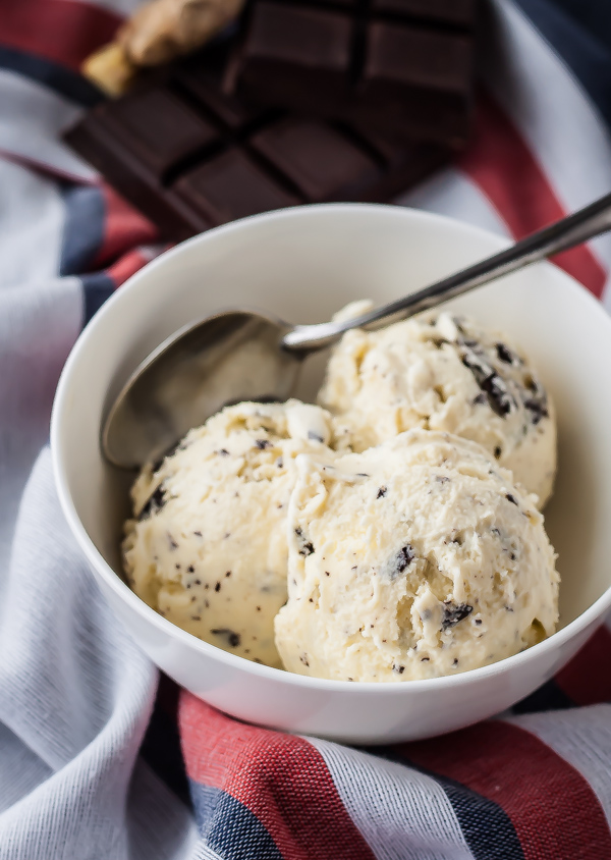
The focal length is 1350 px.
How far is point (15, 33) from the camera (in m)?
0.37
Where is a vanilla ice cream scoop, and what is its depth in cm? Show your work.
Position in the image: (411, 562)
Opposite edges: (289, 583), (548, 542)
Span in the image = sqrt((548 - 289)^2 + (583 - 542)^2) = 262 px
Physical span ≈ 4.7 cm
Depth = focal length * physical span / span in the image = 1350 * 4.7 / 262 = 24.2 cm
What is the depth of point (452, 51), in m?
0.36
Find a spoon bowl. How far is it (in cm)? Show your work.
Position in the image: (198, 382)
Opposite edges: (102, 441), (291, 327)
Span in the image = sqrt((291 - 102)^2 + (441 - 327)^2) = 221 px
Physical span ≈ 4.6 cm
Depth = focal length * physical span / span in the image = 1350 * 4.6 / 221 = 28.1 cm
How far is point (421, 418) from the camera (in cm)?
26.7
